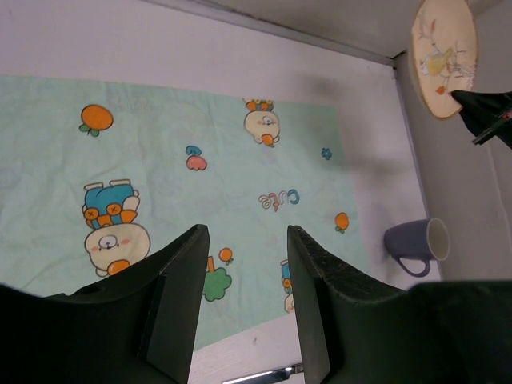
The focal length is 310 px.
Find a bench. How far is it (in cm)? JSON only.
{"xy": [384, 159], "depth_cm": 72.4}
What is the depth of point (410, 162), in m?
0.789
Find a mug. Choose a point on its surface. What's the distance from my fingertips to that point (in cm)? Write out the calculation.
Where the fingertips would meet: pixel (245, 230), depth ≈ 14.9 cm
Mug: pixel (416, 247), depth ≈ 60.1 cm
Forward = object depth − fingertip depth = 60.1 − 14.9 = 45.2 cm
Right of the fingertips ≈ 31.1 cm
Down from the fingertips ≈ 8.2 cm
Distance = √(forward² + right² + down²) = √(45.2² + 31.1² + 8.2²) = 55.5 cm
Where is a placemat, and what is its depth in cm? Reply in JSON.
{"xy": [200, 176], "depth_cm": 44.9}
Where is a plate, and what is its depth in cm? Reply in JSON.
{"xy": [443, 55], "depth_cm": 51.3}
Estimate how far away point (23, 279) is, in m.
0.317
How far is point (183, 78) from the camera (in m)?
0.464
